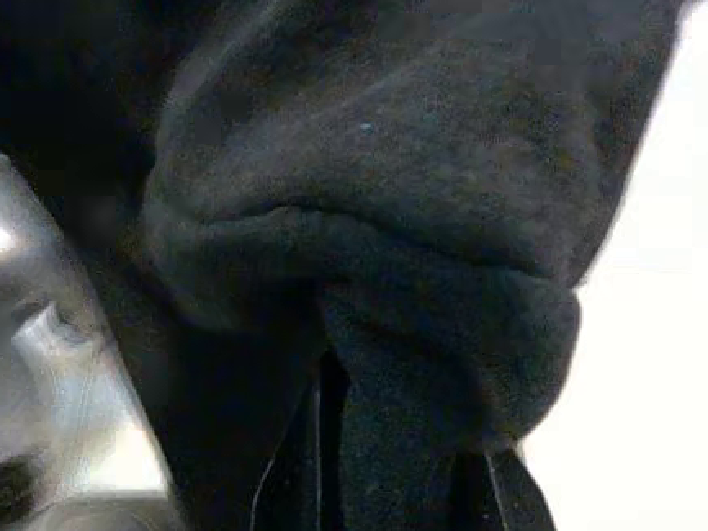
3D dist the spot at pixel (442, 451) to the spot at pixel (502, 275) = 0.7 in.
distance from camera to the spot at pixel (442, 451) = 2.6 in.
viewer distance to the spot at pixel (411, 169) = 2.4 in.
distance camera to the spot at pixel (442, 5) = 3.0 in.
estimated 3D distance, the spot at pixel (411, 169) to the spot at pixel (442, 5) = 1.0 in.
